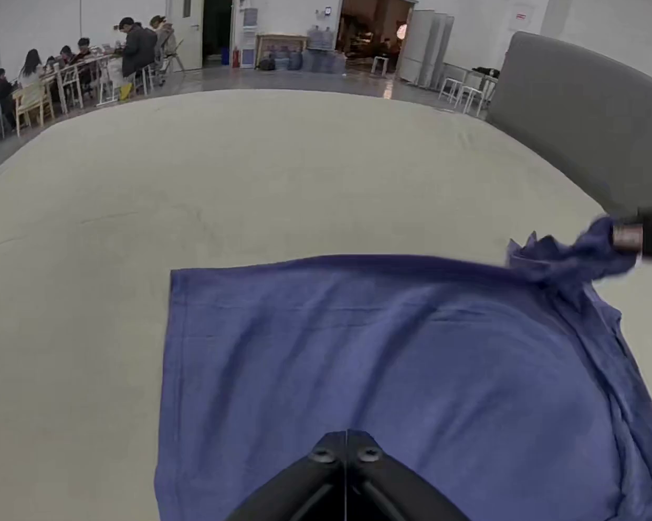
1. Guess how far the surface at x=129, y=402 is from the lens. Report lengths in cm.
Roughly 18.1 centimeters.
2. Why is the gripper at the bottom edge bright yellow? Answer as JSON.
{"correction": "The gripper at the bottom edge is black, not bright yellow."}
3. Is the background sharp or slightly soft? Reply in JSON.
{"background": "slightly soft"}
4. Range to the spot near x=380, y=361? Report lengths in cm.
Roughly 23.6 centimeters.
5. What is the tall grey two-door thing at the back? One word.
Refrigerator
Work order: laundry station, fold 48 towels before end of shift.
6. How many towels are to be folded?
The work order calls for 48 towels to be folded.
